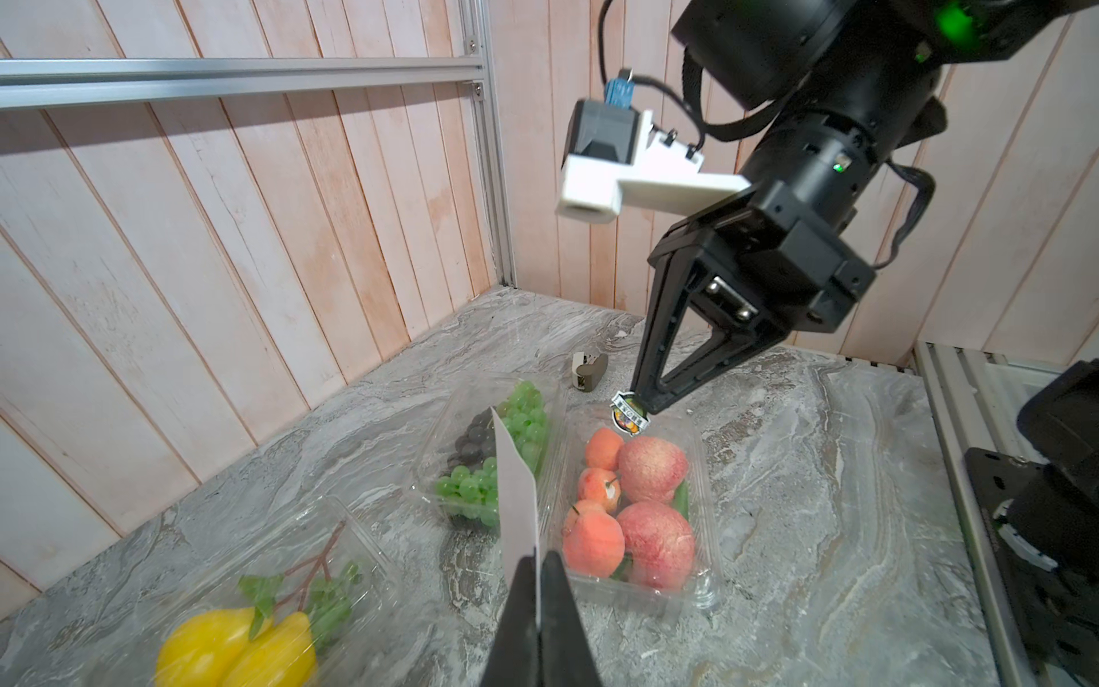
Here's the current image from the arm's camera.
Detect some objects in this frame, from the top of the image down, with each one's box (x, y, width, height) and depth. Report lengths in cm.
- dark grape bunch: [435, 381, 112, 146], 34.7 cm
- red peach: [585, 427, 39, 44], 37.8 cm
- red peach: [618, 437, 70, 67], 33.4 cm
- red peach: [578, 468, 44, 45], 33.3 cm
- clear plastic container: [84, 497, 317, 190], 33.6 cm
- red peach: [618, 501, 77, 89], 28.4 cm
- red peach: [562, 510, 63, 68], 28.0 cm
- green leafy sprig: [238, 522, 125, 128], 33.0 cm
- yellow fruit: [155, 608, 99, 79], 25.6 cm
- yellow fruit: [220, 612, 97, 75], 25.6 cm

